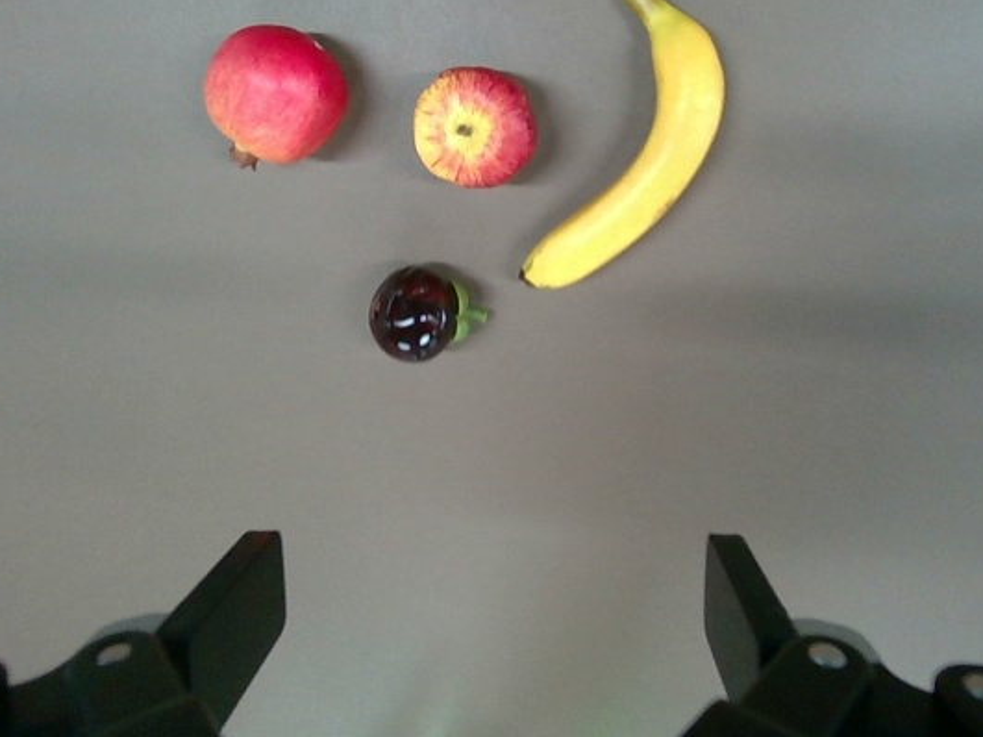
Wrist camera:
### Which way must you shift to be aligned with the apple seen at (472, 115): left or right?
left

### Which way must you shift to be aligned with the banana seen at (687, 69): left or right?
right

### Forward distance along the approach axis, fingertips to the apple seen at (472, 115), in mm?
245 millimetres

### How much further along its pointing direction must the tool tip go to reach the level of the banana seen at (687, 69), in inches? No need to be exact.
10 inches

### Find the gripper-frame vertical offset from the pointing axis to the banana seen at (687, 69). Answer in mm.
171 millimetres up

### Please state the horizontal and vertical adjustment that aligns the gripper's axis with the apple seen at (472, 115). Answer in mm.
27 millimetres left / 143 millimetres up

